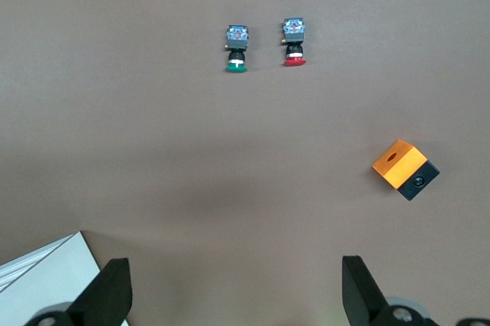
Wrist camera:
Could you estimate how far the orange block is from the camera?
approx. 23 in
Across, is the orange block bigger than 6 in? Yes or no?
no
